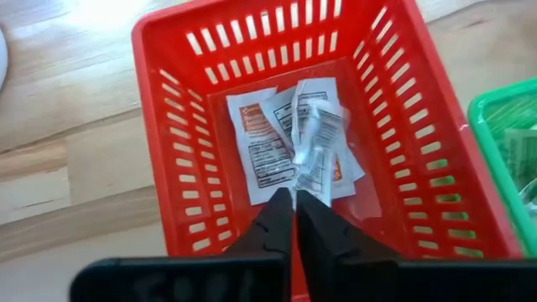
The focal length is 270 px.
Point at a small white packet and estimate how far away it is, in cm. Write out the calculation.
Location: (263, 151)
Edge pixels: (239, 151), (282, 140)
Size in pixels = √((282 - 239)² + (151 - 140)²) = 44 px
True size ≈ 2.5 cm
Distance from the camera = focal length · true size / size in pixels = 270 · 2.5 / 44 = 15.3 cm
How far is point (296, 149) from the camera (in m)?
0.145
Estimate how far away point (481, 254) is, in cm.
9.9
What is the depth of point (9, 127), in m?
0.178
